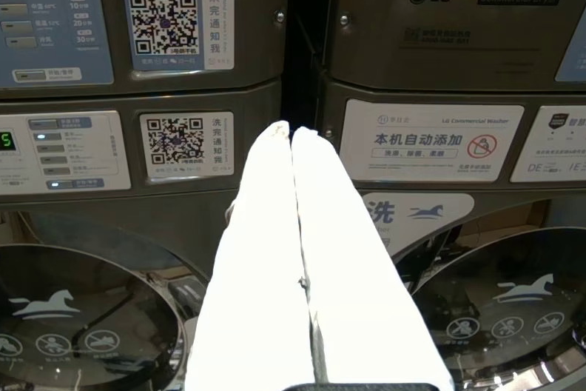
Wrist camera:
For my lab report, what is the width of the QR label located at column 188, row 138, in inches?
3.9
